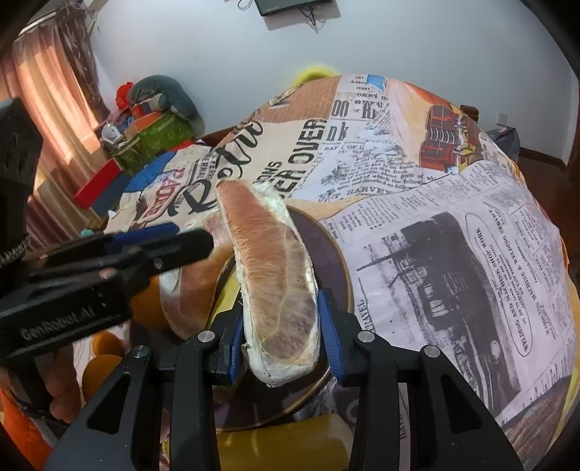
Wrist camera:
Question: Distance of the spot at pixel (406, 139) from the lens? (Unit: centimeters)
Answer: 27.1 centimeters

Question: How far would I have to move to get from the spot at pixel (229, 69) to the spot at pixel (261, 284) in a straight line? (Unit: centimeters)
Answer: 150.3 centimeters

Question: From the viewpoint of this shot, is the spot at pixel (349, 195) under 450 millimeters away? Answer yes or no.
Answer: yes

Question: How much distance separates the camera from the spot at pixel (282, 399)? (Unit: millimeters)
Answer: 102 millimeters

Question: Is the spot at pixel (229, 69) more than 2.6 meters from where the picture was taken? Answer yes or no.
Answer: no

